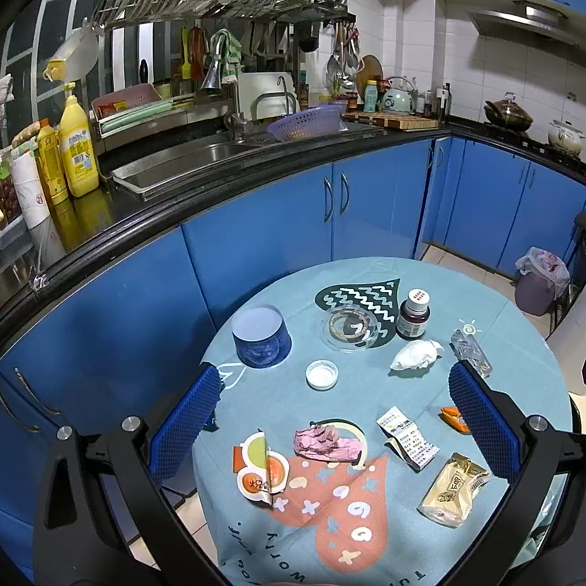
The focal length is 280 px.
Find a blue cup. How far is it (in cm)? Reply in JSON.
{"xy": [263, 342], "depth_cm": 33.1}
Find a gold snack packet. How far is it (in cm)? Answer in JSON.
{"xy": [446, 503], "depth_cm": 19.7}
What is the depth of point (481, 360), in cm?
35.4
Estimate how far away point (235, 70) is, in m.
0.566
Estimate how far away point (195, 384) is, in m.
0.085
